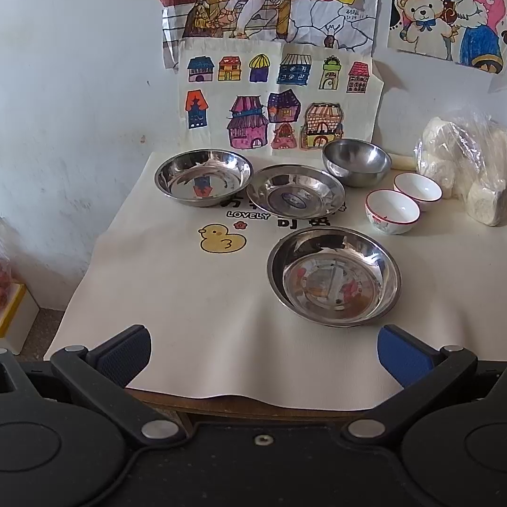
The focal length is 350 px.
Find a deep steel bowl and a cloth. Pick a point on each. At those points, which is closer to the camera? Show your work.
Deep steel bowl: at (201, 178), depth ≈ 61.3 cm
Cloth: at (222, 331), depth ≈ 38.9 cm
Compare the depths: 38.9 < 61.3
Closer: cloth
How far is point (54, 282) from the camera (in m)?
1.005
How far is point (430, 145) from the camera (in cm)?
55.4
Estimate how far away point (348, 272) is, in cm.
44.9
